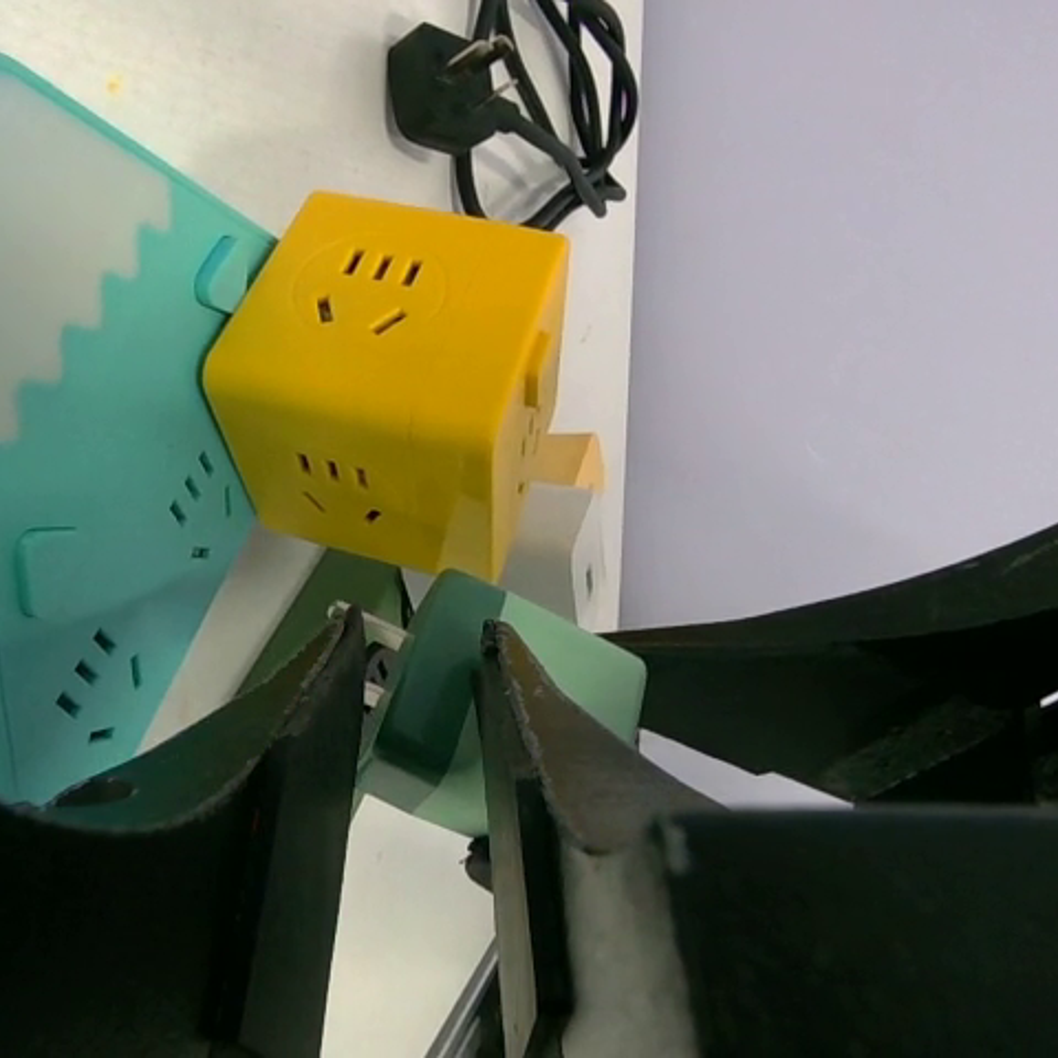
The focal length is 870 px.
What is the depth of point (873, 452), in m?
0.68
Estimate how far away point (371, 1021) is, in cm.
35.6
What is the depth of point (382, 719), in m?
0.15
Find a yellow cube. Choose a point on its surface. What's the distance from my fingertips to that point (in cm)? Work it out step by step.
Where the fingertips would meet: pixel (421, 637), depth ≈ 14.9 cm
Yellow cube: pixel (382, 369), depth ≈ 16.1 cm
Forward = object depth - fingertip depth = 16.1 - 14.9 = 1.2 cm
Right of the fingertips ≈ -0.8 cm
Down from the fingertips ≈ -4.9 cm
Distance = √(forward² + right² + down²) = √(1.2² + (-0.8)² + (-4.9)²) = 5.1 cm
